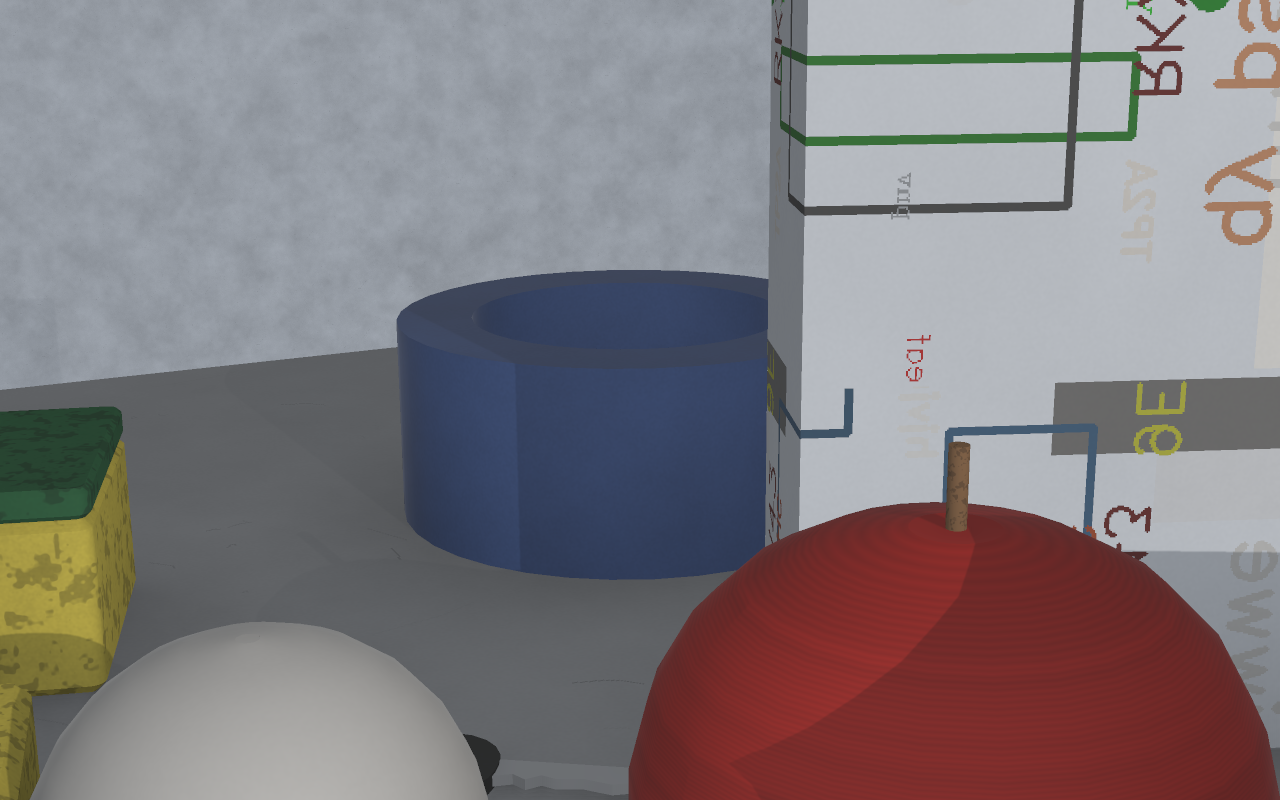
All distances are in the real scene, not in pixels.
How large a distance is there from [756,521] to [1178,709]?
0.210 metres

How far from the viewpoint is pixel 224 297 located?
2.842m

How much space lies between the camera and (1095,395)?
29.0 cm

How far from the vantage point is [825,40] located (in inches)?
10.68

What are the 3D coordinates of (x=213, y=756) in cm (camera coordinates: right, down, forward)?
(-4.7, 4.0, 19.8)

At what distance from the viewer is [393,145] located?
9.317ft

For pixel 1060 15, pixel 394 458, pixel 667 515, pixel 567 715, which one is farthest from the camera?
pixel 394 458

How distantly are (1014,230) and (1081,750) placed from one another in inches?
4.65

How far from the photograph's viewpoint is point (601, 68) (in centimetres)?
288.2

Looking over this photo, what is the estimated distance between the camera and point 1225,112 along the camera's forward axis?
10.99 inches

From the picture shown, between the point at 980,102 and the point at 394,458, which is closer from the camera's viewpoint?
the point at 980,102

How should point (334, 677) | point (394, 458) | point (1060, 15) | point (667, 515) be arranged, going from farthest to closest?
point (394, 458) > point (667, 515) > point (1060, 15) > point (334, 677)

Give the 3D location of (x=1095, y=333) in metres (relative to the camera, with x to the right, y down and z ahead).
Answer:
(0.074, -0.011, 0.287)

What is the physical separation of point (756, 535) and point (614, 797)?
0.372 ft

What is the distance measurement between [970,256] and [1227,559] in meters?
0.070

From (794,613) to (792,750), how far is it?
0.017 m

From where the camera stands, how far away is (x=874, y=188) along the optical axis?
10.93 inches

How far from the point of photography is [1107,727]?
0.605ft

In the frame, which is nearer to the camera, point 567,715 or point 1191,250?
point 1191,250

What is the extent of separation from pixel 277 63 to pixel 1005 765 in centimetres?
271.6

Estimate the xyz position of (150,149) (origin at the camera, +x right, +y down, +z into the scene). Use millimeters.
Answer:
(-760, -389, 2759)

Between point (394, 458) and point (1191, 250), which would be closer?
point (1191, 250)

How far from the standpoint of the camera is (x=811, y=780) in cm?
18.6
